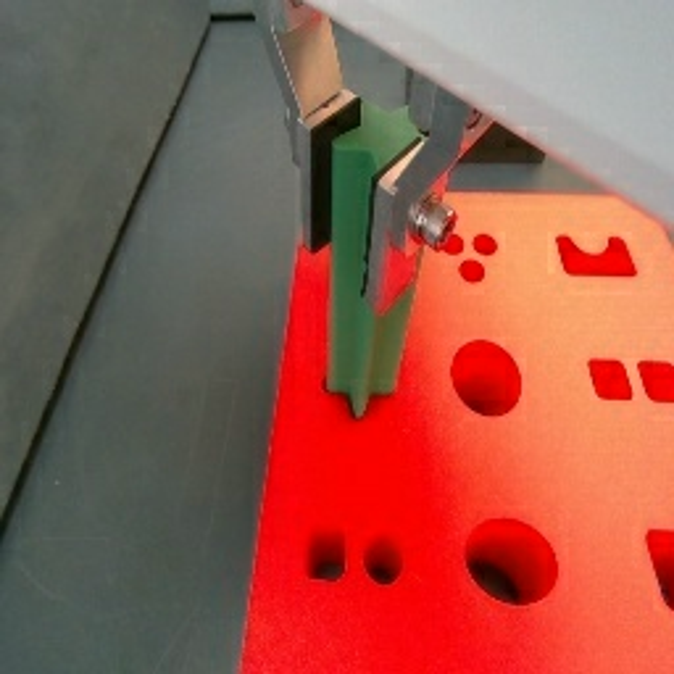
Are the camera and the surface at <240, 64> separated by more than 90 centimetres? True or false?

False

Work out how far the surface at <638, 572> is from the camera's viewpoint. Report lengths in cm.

16.7 centimetres

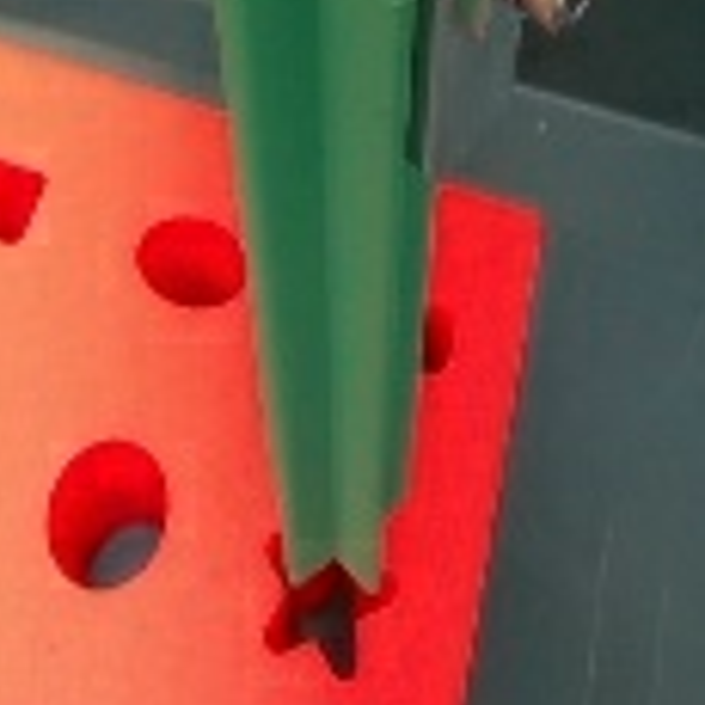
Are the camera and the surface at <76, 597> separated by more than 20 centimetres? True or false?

True

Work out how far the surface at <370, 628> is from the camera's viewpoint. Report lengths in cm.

27.1 centimetres

